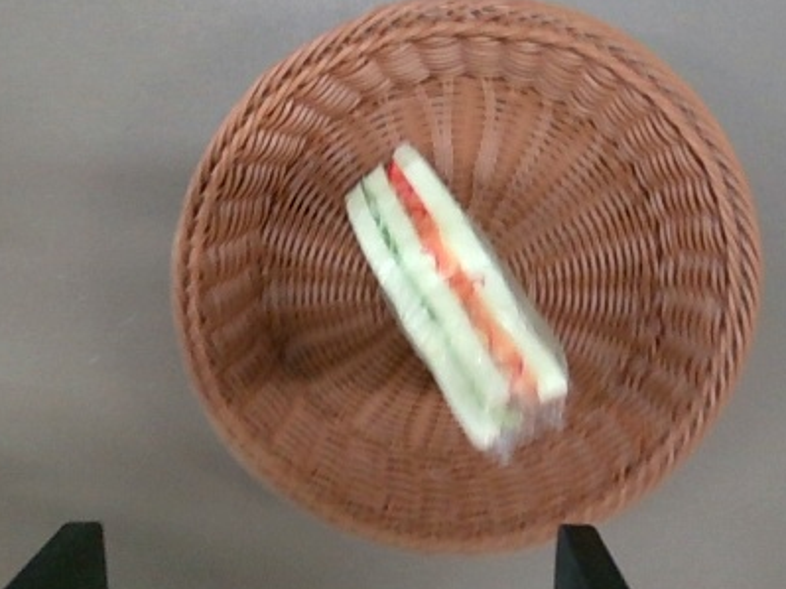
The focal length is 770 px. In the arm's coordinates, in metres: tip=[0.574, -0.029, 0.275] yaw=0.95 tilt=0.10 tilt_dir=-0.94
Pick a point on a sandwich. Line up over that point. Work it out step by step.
Sandwich: at (458, 300)
Spot straight below the gripper: (379, 284)
Offset right in the picture ≈ 0.036 m
Offset up in the picture ≈ -0.001 m
Picture right, in the arm's axes = (cos(yaw), sin(yaw)) = (cos(0.95), sin(0.95)) = (0.582, 0.813)
Picture up, in the arm's axes = (-sin(yaw), cos(yaw)) = (-0.813, 0.582)
Move = offset right × picture right + offset up × picture up = 0.036 × (0.582, 0.813) + (-0.001) × (-0.813, 0.582) = (0.022, 0.029) m
New position = tip + move = (0.574, -0.029) + (0.022, 0.029) = (0.596, 0.000) m
Distance to move = √(0.022² + 0.029²) = 0.036 m
Already lined up (within 0.02 m)? 0.036 ≥ 0.02, so no
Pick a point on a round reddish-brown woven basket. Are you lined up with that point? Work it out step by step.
Round reddish-brown woven basket: at (274, 398)
Spot straight below the gripper: (379, 284)
Offset right in the picture ≈ -0.063 m
Offset up in the picture ≈ -0.079 m
Picture right, in the arm's axes = (cos(yaw), sin(yaw)) = (cos(0.95), sin(0.95)) = (0.582, 0.813)
Picture up, in the arm's axes = (-sin(yaw), cos(yaw)) = (-0.813, 0.582)
Move = offset right × picture right + offset up × picture up = -0.063 × (0.582, 0.813) + (-0.079) × (-0.813, 0.582) = (0.028, -0.097) m
New position = tip + move = (0.574, -0.029) + (0.028, -0.097) = (0.602, -0.126) m
Distance to move = √(0.028² + (-0.097)²) = 0.101 m
Lined up (within 0.02 m)? 0.101 ≥ 0.02, so no
